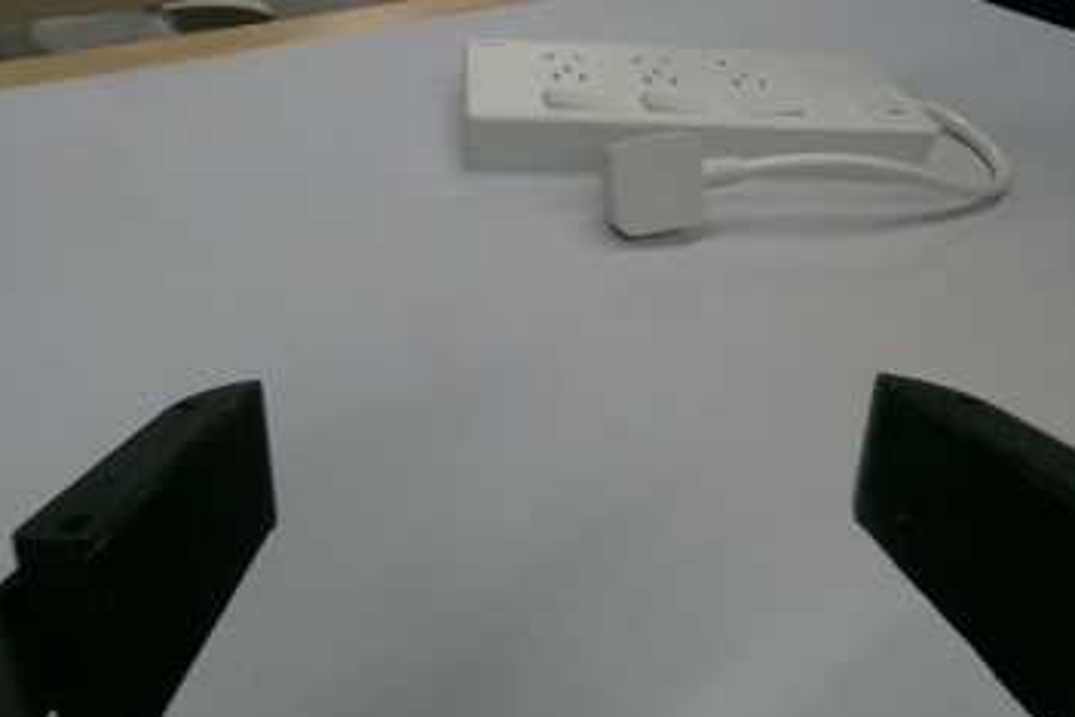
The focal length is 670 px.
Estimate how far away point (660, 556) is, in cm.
17.1
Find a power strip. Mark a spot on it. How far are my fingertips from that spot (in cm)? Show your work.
Where the fingertips would meet: at (550, 412), depth ≈ 11.4 cm
Power strip: at (562, 99), depth ≈ 29.0 cm
Ahead = object depth - fingertip depth = 29.0 - 11.4 = 17.6 cm
Right of the fingertips ≈ 2.0 cm
Down from the fingertips ≈ -12.5 cm
Total distance = √(ahead² + right² + down²) = √(17.6² + 2.0² + (-12.5)²) = 21.7 cm
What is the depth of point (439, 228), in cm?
26.7
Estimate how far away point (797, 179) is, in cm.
30.6
